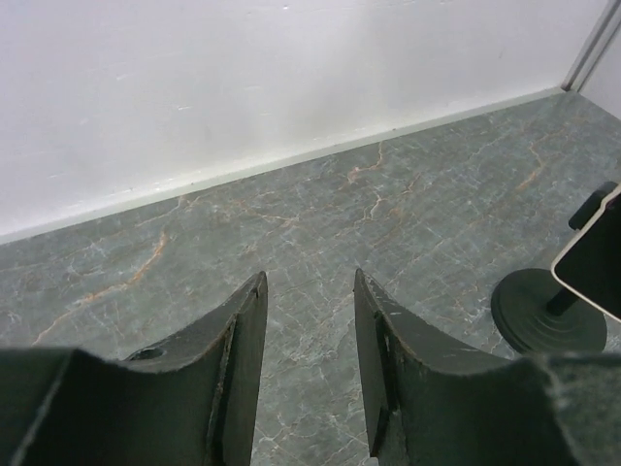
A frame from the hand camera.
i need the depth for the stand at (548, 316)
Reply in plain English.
39.3 centimetres, roughly.

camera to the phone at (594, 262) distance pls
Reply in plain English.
Looks like 27.9 centimetres.

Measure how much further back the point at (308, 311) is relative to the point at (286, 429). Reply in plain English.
Around 7.3 centimetres deeper.

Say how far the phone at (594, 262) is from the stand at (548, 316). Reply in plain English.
I'd say 13.7 centimetres.

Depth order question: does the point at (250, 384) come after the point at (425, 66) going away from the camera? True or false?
false

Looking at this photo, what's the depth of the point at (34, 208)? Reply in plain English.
Roughly 46.9 centimetres from the viewpoint.

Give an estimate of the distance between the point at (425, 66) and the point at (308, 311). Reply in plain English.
My estimate is 41.2 centimetres.

